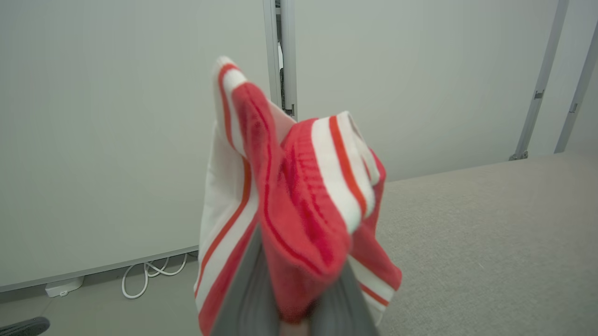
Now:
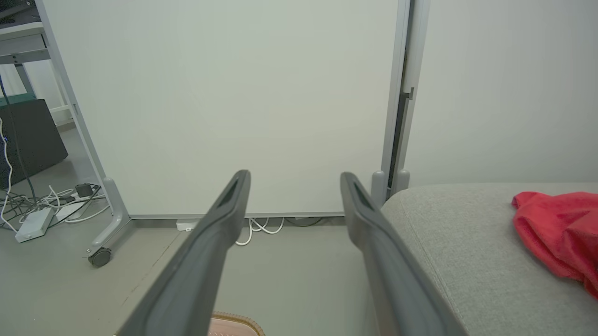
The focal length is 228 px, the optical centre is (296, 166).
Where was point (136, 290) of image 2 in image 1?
out of view
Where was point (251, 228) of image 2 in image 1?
[147, 274]
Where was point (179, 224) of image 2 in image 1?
[50, 289]
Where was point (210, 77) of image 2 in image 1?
[55, 107]
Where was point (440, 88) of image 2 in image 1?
[317, 104]
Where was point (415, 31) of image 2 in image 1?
[285, 52]
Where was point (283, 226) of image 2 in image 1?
[186, 263]
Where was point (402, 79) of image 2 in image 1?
[282, 96]
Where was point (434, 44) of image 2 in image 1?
[304, 63]
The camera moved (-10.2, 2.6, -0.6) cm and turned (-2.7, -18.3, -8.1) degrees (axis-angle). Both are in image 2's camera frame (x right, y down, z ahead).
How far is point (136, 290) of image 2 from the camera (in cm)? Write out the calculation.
Match in image 1: out of view, so can't triangulate
Depth by eye ≈ 66.2 cm
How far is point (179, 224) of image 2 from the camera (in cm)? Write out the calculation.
Match in image 1: (50, 289)
Lens distortion: too large to triangulate
Depth by eye ≈ 89.4 cm
